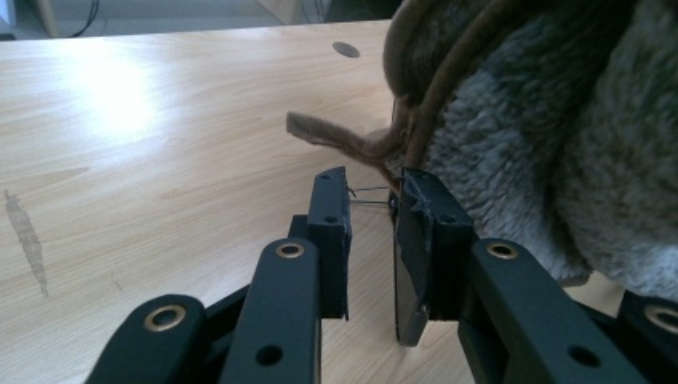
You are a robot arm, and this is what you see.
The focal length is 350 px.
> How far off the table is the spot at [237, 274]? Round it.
Roughly 0.00 m
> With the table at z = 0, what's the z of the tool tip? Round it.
Roughly 0.18 m
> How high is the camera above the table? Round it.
Roughly 0.25 m
